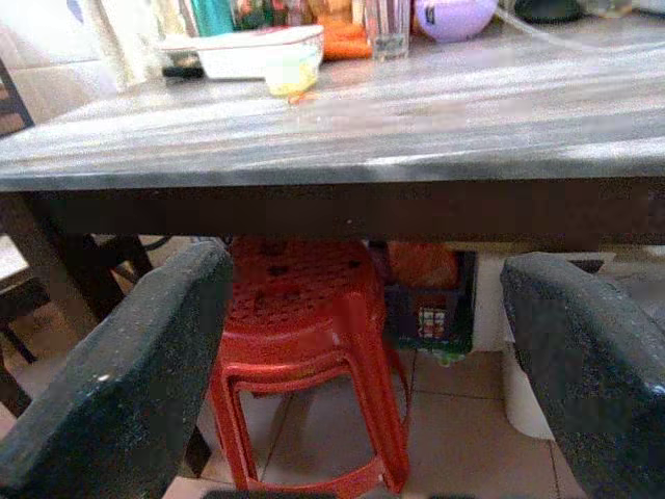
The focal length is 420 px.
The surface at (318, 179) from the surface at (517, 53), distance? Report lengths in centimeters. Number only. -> 37.1
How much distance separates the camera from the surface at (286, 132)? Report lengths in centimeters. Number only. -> 39.8
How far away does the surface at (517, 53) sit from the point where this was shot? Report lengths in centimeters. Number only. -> 53.1
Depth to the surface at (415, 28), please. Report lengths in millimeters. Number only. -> 706
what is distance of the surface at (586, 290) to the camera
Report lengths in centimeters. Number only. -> 7.4
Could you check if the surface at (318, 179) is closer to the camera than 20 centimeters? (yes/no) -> No.
